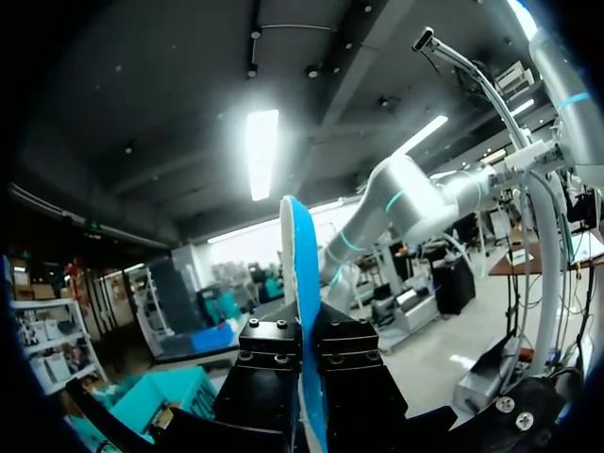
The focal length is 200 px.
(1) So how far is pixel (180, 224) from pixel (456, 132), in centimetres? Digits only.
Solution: 832.6
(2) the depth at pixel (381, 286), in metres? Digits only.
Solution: 2.266
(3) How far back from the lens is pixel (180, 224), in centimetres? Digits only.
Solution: 499.6
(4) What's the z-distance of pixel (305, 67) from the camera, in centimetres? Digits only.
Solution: 177.0
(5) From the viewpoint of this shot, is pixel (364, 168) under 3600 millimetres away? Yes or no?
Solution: No.
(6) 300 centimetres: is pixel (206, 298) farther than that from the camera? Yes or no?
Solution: No.
